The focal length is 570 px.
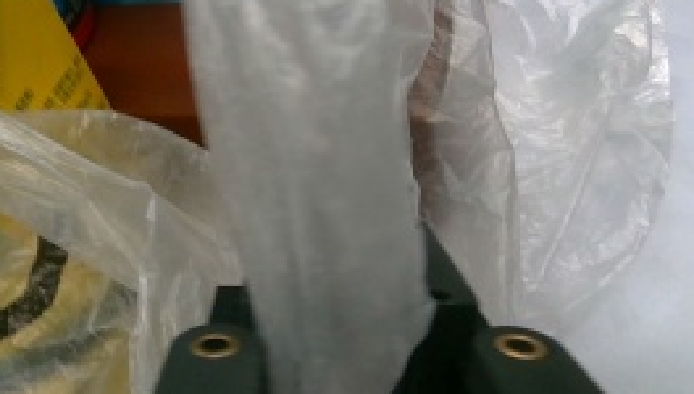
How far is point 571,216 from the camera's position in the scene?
0.543 ft

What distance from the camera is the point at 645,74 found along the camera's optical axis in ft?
0.66

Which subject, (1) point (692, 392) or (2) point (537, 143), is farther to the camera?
(2) point (537, 143)

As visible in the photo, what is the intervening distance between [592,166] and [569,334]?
0.06 m

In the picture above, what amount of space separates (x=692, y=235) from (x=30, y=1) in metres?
0.17

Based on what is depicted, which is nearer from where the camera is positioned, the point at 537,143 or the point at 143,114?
the point at 143,114

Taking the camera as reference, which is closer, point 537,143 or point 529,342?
point 529,342

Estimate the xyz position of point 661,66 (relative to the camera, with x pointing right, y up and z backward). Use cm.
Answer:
(10.2, 4.2, -20.2)

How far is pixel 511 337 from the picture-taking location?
72 mm

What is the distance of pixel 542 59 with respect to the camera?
8.09 inches

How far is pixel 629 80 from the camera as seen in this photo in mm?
198

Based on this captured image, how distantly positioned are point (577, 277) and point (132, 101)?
12.2cm

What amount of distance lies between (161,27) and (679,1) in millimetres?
192

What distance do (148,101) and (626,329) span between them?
5.19 inches

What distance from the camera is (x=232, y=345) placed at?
6.9 cm

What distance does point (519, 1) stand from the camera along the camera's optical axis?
221mm

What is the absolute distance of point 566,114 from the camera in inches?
7.49

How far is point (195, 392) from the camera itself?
0.06 meters

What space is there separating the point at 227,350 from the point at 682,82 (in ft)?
0.63

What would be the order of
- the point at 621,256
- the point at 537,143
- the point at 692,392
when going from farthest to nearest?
1. the point at 537,143
2. the point at 621,256
3. the point at 692,392

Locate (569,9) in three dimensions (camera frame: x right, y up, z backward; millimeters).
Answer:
(78, 66, -217)

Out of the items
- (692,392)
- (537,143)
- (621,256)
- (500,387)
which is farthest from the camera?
(537,143)

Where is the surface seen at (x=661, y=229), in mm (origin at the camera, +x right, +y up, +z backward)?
(85, -9, -165)
